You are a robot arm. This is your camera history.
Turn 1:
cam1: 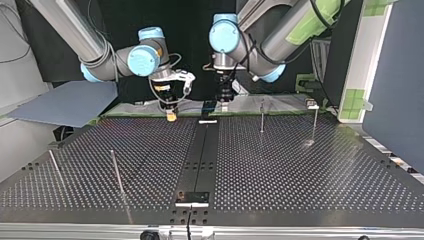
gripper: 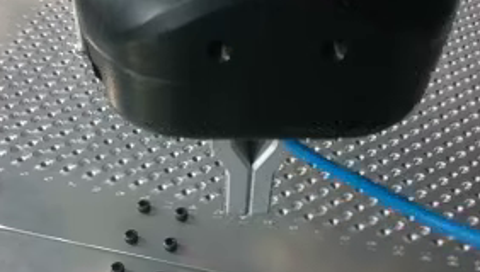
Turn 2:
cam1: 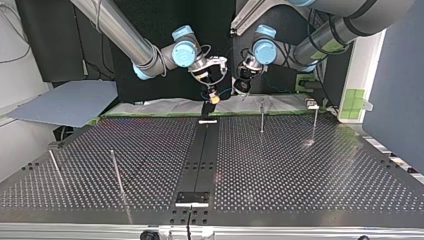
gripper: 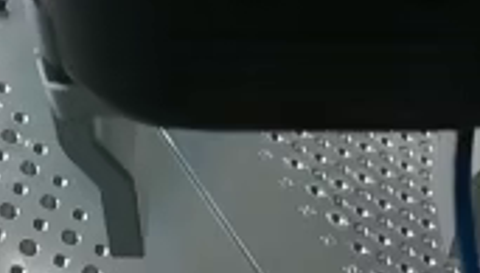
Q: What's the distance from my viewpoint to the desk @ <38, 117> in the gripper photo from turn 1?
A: It's roughly 46.2 centimetres from the lens.
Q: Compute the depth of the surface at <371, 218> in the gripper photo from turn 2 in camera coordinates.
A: 46.5 centimetres or so.
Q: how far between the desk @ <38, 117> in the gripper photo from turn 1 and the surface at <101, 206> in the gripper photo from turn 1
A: Somewhere around 12.4 centimetres.
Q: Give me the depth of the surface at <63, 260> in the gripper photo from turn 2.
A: The surface at <63, 260> in the gripper photo from turn 2 sits about 35.8 centimetres away.
